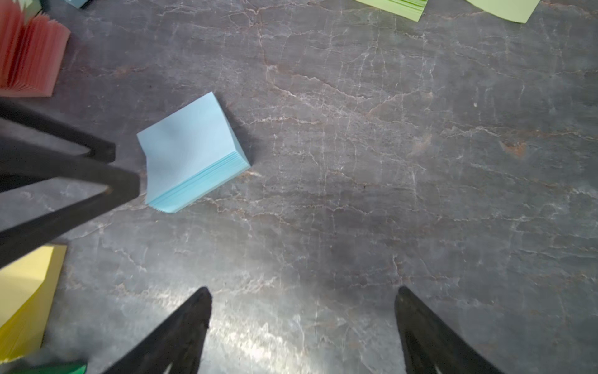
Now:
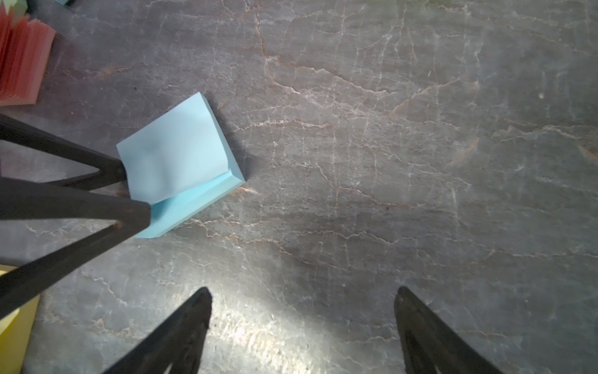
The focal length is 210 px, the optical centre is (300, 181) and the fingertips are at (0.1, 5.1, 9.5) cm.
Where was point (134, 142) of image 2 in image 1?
[152, 132]
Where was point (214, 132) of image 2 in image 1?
[224, 126]
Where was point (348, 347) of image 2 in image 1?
[334, 293]
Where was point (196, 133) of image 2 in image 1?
[207, 126]
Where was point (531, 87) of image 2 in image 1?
[468, 98]
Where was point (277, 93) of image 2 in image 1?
[277, 95]
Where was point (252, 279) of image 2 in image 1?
[256, 244]
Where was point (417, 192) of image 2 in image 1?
[387, 174]
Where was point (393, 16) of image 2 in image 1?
[370, 38]
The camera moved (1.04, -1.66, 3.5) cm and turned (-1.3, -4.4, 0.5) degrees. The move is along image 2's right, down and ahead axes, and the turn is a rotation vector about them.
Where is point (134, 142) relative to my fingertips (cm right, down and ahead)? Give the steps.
Match in image 1: (152, 132)
Lens distortion: small
Corrected for the turn = (152, 132) rotated by (1.3, 4.4, -0.5) degrees = (174, 131)
Shift in x = 174 - 134 = 40 px
Pixels from centre = 174 - 300 = -126 px
Depth = (focal length * move right - pixels from centre * move ahead) / shift = (210 * 1.04 - (-126) * 3.5) / 40 = (218.4 - (-441)) / 40 = 659.4 / 40 = 16.5 cm
Right of the camera ≈ -13.1 cm
Down from the camera ≈ -2.9 cm
Offset = (right, down, depth) - fingertips = (-13.1, -2.9, 16.5) - (0.1, 5.1, 9.5) = (-13.2, -8.0, 7.0) cm
Would the fingertips close on that exact spot? no
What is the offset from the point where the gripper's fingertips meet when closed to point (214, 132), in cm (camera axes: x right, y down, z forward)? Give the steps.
Match in image 1: (224, 126)
Lens distortion: small
Corrected for the turn = (224, 126) rotated by (1.3, 4.4, -0.5) degrees = (241, 123)
Shift in x = 241 - 214 = 27 px
Pixels from centre = 241 - 300 = -59 px
Depth = (focal length * move right - pixels from centre * move ahead) / shift = (210 * 1.04 - (-59) * 3.5) / 27 = (218.4 - (-206.5)) / 27 = 424.9 / 27 = 15.7 cm
Right of the camera ≈ -6.5 cm
Down from the camera ≈ -3.5 cm
Offset = (right, down, depth) - fingertips = (-6.5, -3.5, 15.7) - (0.1, 5.1, 9.5) = (-6.6, -8.6, 6.2) cm
Would the fingertips close on that exact spot? no
